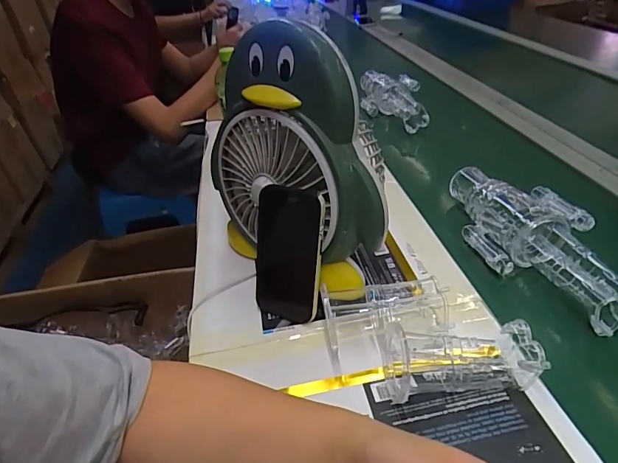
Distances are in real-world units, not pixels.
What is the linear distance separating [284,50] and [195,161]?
2.882ft

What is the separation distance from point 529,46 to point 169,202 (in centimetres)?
148.8

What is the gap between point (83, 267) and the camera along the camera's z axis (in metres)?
1.246

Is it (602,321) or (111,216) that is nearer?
(602,321)

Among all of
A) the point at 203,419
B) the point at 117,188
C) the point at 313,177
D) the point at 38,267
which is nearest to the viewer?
the point at 203,419

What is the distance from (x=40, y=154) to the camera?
2355 mm

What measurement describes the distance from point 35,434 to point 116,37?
3.579 ft

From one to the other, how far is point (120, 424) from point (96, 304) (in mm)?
549

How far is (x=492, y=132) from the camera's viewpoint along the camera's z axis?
91.8 cm

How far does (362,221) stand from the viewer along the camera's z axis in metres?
0.476

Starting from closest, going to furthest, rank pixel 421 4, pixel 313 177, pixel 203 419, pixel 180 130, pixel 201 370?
pixel 203 419 → pixel 201 370 → pixel 313 177 → pixel 180 130 → pixel 421 4

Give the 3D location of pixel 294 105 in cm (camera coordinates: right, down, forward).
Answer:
(-1.5, -12.5, 41.5)

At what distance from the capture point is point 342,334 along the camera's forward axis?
44.5 centimetres

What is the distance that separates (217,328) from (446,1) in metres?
1.736

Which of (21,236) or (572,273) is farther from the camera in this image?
(21,236)

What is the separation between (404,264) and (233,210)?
0.778ft

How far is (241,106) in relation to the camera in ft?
1.511

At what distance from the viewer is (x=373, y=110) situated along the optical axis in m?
0.967

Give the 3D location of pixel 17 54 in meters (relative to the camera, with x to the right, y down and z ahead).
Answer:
(-1.575, -0.959, 2.257)

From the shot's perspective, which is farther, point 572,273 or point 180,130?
point 180,130

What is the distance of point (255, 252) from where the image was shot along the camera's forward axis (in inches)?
22.56

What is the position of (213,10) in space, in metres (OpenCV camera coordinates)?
(-0.401, -0.930, 1.759)

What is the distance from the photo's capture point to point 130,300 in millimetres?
802
